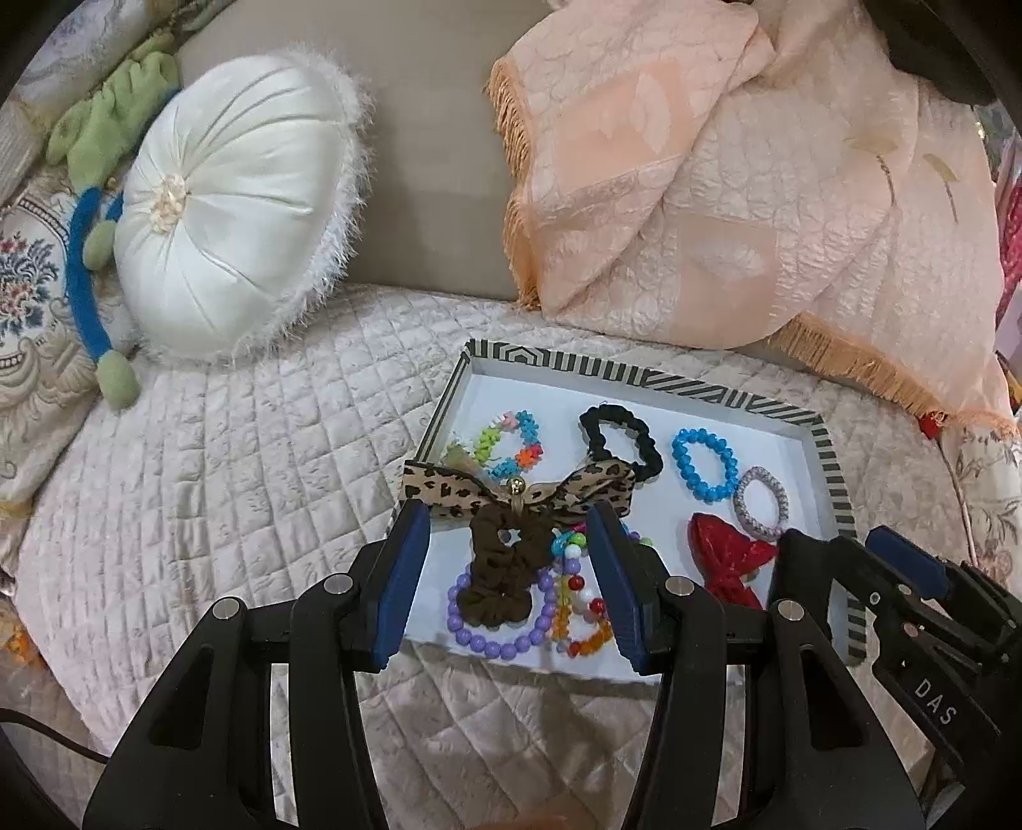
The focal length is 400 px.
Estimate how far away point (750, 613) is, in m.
0.068
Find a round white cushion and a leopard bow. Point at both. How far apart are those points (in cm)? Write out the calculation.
Round white cushion: pixel (236, 226), depth ≈ 26.8 cm
Leopard bow: pixel (455, 494), depth ≈ 23.3 cm
Gap across the image ≈ 31.1 cm
Depth gap = 26.8 - 23.3 = 3.5 cm
Distance = √(gap across the image² + depth gap²) = √(31.1² + 3.5²) = 31.3 cm
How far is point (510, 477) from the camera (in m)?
0.271
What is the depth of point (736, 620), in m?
0.067
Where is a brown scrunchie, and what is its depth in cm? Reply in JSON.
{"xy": [502, 572], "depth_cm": 20.3}
